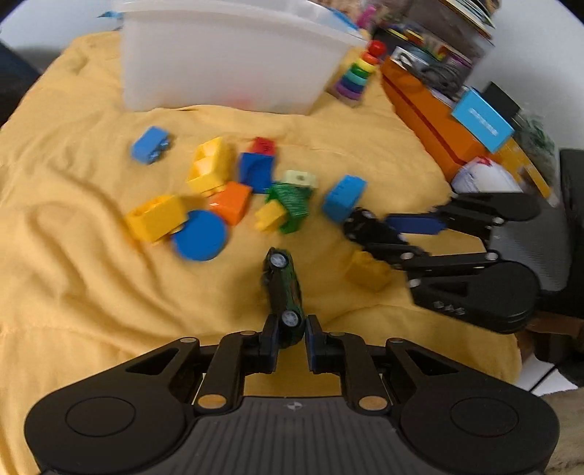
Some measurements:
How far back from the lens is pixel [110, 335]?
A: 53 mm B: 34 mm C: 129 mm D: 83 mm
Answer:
C: 129 mm
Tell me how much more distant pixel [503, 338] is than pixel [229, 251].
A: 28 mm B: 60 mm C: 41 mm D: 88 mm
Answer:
B: 60 mm
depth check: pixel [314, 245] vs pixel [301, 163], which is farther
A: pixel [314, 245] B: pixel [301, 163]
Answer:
B: pixel [301, 163]
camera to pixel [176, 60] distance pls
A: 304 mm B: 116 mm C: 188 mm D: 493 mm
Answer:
C: 188 mm
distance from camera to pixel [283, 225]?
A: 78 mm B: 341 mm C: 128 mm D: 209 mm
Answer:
D: 209 mm
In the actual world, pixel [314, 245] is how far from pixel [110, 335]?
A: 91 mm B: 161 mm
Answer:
B: 161 mm
